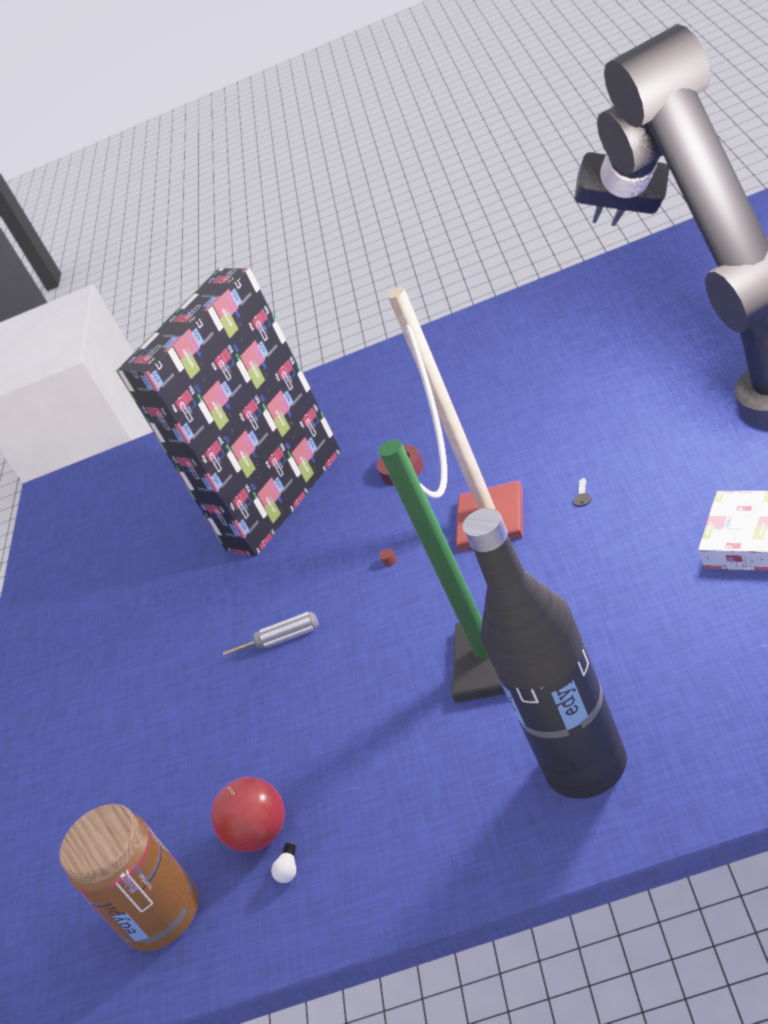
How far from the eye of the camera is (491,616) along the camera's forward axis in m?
0.98

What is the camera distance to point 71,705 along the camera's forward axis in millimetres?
1442

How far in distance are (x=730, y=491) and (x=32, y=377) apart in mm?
1338

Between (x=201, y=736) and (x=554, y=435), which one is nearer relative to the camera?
(x=201, y=736)

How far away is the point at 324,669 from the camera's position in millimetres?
1333

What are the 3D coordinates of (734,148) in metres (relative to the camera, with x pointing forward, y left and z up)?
(3.325, -0.932, 0.967)

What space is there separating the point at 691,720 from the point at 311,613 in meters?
0.45

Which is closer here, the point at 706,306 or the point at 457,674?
the point at 457,674

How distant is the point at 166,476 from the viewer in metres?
1.74

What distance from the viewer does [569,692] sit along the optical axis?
101.1cm

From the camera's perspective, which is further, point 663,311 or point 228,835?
point 663,311

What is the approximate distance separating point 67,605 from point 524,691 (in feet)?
2.56

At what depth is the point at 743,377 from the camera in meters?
1.38

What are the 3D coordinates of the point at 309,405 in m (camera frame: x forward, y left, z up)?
(1.568, 0.093, 0.134)

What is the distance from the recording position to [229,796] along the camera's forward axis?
3.797 ft

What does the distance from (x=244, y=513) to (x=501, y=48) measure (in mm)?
3448

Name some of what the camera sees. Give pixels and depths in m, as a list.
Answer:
- jar (129, 877): 1.075 m
- key (582, 496): 1.384 m

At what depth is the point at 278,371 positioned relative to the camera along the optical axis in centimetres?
151.6
